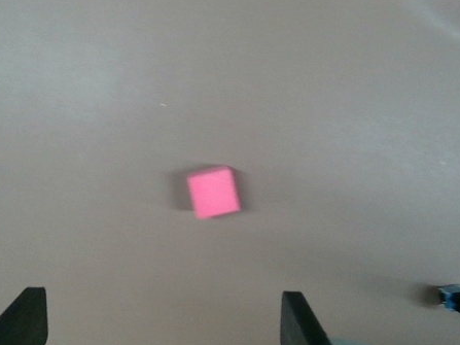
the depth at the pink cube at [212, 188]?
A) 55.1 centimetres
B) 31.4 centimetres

A

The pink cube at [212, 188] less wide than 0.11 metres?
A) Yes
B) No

A

